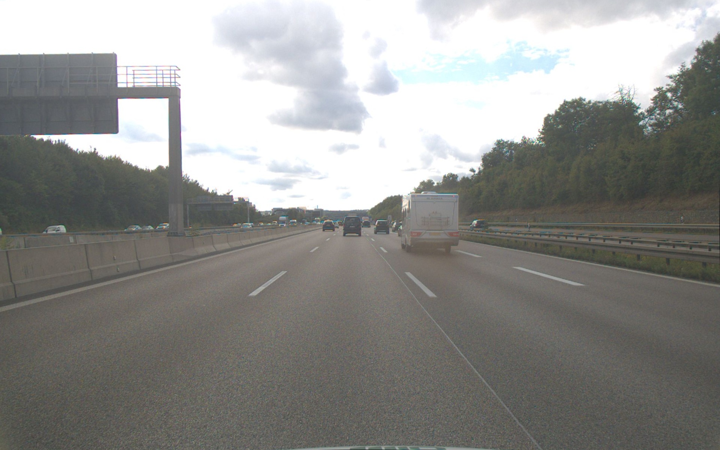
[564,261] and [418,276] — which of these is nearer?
[418,276]

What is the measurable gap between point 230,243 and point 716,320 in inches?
1055

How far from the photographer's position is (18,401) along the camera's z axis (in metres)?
5.09

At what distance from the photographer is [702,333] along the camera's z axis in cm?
829

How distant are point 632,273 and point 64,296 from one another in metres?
15.0

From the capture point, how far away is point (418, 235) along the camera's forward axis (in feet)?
89.0

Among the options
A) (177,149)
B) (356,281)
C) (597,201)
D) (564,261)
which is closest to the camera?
(356,281)

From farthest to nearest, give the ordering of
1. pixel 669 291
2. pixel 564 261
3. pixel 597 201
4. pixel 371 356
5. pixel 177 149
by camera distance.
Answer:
pixel 597 201 > pixel 177 149 > pixel 564 261 > pixel 669 291 > pixel 371 356

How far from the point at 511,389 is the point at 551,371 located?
0.90m

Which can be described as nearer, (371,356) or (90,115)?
(371,356)

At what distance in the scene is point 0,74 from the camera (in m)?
31.5

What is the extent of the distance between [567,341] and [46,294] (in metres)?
10.2

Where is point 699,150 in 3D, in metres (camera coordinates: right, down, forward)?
(29.23, -5.93, 53.03)

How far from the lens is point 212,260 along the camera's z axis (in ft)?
74.8

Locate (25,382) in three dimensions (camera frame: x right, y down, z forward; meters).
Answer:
(-3.18, 1.43, 5.66)

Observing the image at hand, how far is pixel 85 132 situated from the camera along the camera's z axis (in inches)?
1250

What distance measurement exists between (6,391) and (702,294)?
12.6 m

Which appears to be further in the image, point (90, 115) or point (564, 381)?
point (90, 115)

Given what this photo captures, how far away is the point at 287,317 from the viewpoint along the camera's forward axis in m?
9.56

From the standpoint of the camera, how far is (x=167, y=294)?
494 inches

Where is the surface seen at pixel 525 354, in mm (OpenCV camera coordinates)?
(1822, 1444, 6896)

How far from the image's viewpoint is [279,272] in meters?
17.4

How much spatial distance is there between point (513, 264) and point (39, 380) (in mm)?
17334
